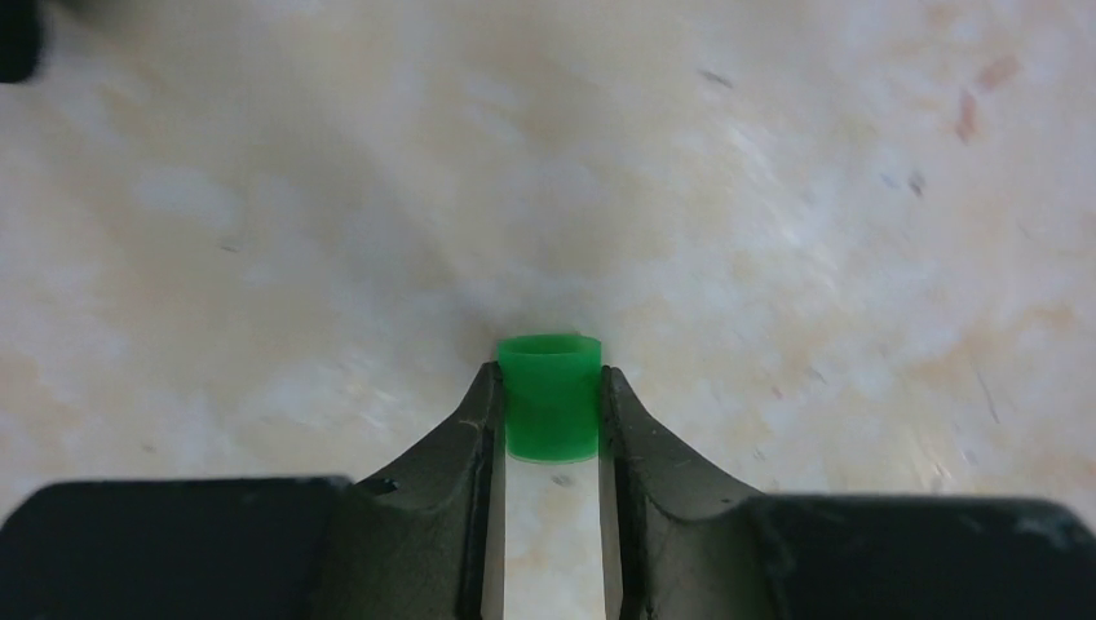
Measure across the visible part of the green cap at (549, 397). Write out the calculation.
True span ≈ 3.2 cm
Edges: (549, 335), (549, 461)
Span in pixels = 461 - 335 = 126 px
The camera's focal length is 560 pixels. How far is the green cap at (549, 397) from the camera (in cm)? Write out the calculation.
Distance from the camera = focal length * true span / span in pixels = 560 * 3.2 / 126 = 14.2 cm
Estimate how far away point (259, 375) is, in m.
0.149
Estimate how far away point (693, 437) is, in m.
0.161
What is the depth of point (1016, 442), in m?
0.167
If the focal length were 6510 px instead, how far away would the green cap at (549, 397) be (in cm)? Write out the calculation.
Distance from the camera = focal length * true span / span in pixels = 6510 * 3.2 / 126 = 165.3 cm
